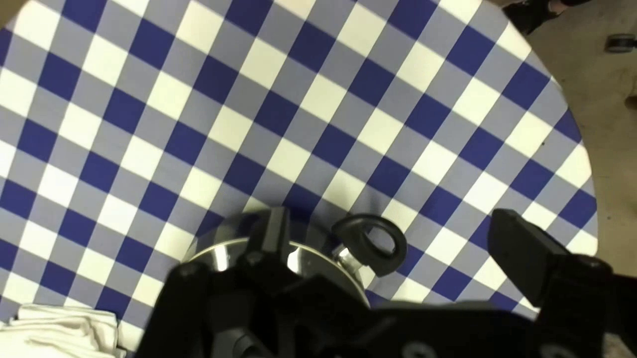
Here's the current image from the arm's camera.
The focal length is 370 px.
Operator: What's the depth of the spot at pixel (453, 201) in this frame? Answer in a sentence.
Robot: The spot at pixel (453, 201) sits about 47.2 centimeters away.
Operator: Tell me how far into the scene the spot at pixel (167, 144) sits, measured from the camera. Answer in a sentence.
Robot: It's 45.1 centimeters away.
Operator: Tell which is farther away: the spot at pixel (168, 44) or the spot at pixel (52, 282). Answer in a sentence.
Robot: The spot at pixel (52, 282), it's more distant.
